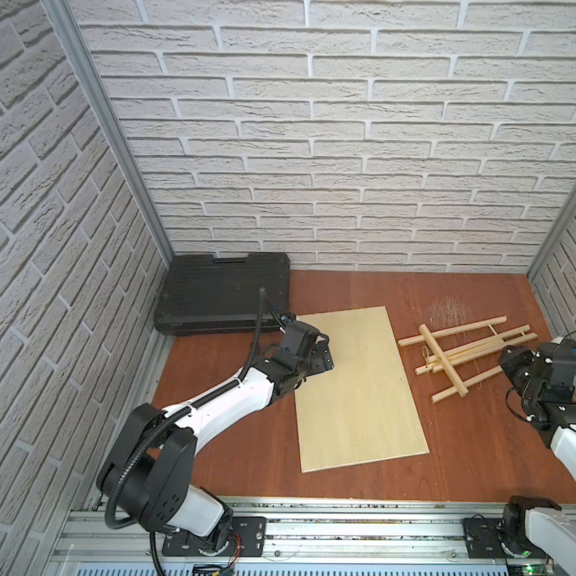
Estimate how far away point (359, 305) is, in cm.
113.9
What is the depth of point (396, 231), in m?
1.152
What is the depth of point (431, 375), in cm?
99.1
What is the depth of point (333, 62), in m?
0.792
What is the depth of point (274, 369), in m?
0.643
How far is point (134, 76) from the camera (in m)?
0.813
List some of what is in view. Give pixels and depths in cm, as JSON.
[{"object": "black plastic tool case", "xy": [203, 295], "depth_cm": 107.3}]
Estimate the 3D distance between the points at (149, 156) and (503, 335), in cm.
107.7
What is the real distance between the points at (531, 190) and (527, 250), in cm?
23.1
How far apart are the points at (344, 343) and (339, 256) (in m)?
0.318
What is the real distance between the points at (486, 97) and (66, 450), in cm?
118.8
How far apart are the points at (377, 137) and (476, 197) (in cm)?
34.2
